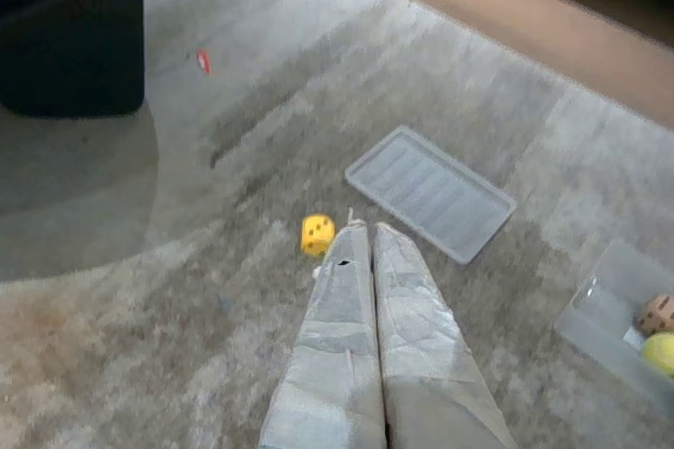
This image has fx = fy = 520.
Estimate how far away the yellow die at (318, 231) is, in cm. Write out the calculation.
Actual size: about 6.4 cm
Edge pixels: (318, 214), (318, 255)
Apparent size = 255 - 214 = 41 px
Depth = focal length * actual size / apparent size = 520 * 6.4 / 41 = 81.2 cm
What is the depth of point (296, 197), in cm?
89.5
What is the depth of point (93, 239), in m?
0.81
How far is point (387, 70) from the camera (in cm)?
110.0
